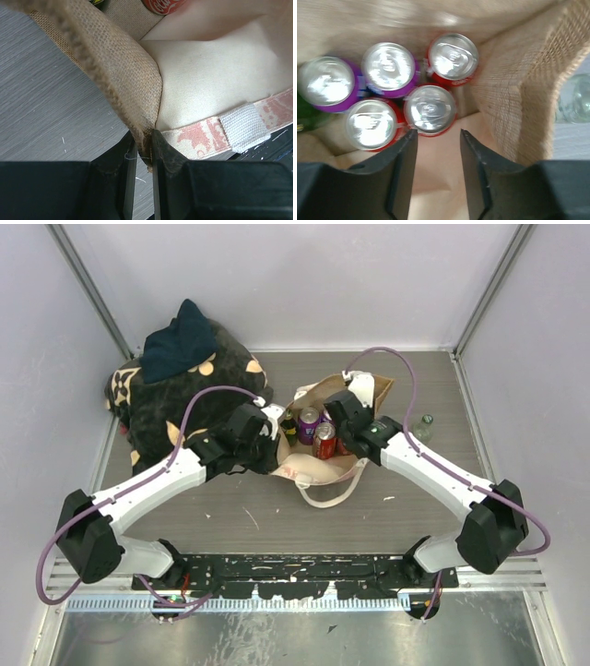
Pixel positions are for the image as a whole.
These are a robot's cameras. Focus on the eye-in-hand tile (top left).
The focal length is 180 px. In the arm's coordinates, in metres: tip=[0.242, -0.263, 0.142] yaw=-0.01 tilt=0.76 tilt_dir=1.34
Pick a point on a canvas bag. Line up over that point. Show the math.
Canvas bag: at (123, 78)
Spot straight below the gripper: (143, 131)
Gap right in the picture ≈ -0.017 m
Gap up in the picture ≈ 0.043 m
Picture right, in the arm's axes = (cos(yaw), sin(yaw)) = (cos(-0.01), sin(-0.01)) = (1.000, -0.010)
Picture up, in the arm's axes = (-sin(yaw), cos(yaw)) = (0.010, 1.000)
Move = gap right × picture right + gap up × picture up = -0.017 × (1.000, -0.010) + 0.043 × (0.010, 1.000) = (-0.017, 0.043) m
New position = tip + move = (0.242, -0.263) + (-0.017, 0.043) = (0.225, -0.220) m
Length of the move = √((-0.017)² + 0.043²) = 0.046 m
Lined up before the move (within 0.02 m)? 0.046 ≥ 0.02, so no
